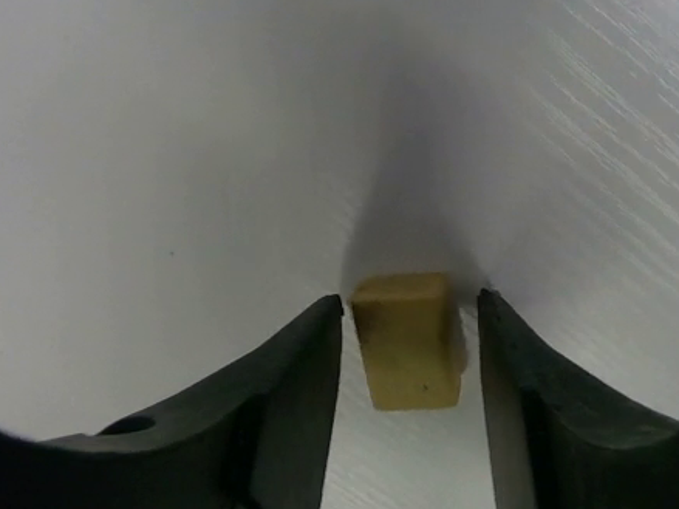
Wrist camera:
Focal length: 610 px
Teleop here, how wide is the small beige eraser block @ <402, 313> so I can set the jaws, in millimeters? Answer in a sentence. The small beige eraser block @ <402, 313> measures 22 mm across.
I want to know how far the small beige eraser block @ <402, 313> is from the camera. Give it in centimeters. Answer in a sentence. Along the camera's viewing axis, the small beige eraser block @ <402, 313> is 14.1 cm out.
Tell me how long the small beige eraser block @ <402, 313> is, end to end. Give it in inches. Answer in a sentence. A ruler laid along the small beige eraser block @ <402, 313> would read about 1.4 in.
